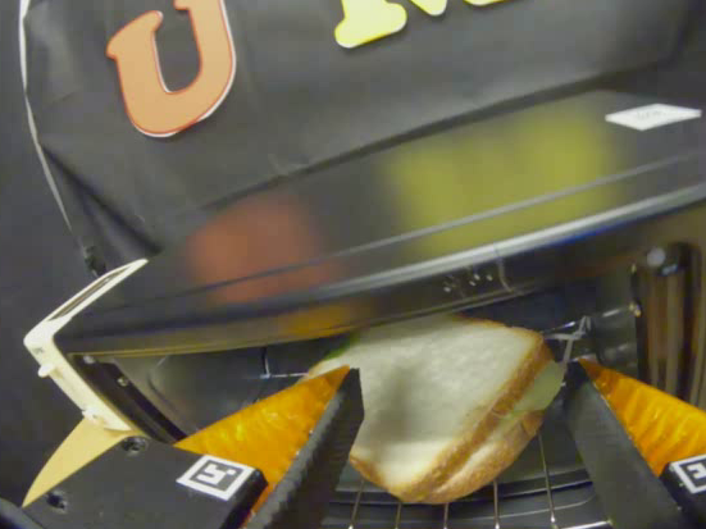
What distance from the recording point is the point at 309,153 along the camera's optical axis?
24.29 inches

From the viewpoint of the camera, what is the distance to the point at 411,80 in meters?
0.536

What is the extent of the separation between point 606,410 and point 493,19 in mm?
588

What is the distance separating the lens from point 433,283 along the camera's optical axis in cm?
9.6

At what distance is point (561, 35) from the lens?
445 millimetres

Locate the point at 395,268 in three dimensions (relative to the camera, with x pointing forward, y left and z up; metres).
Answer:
(0.100, -0.010, -0.001)

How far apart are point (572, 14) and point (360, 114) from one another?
0.355m

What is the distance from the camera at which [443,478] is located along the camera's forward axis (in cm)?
14.4

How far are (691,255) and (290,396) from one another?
5.18 inches

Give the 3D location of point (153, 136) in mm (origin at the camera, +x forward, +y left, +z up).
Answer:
(682, 385, 248)

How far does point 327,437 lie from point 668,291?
0.353 ft

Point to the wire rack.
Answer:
(529, 506)

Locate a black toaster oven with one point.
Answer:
(465, 194)

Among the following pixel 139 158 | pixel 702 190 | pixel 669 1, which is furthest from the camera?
pixel 139 158

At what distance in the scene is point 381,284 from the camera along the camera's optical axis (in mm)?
100

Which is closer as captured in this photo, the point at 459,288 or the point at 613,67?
the point at 459,288

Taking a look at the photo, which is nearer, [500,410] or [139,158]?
[500,410]

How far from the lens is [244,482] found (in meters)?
0.080

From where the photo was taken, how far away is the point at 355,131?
58.6 centimetres
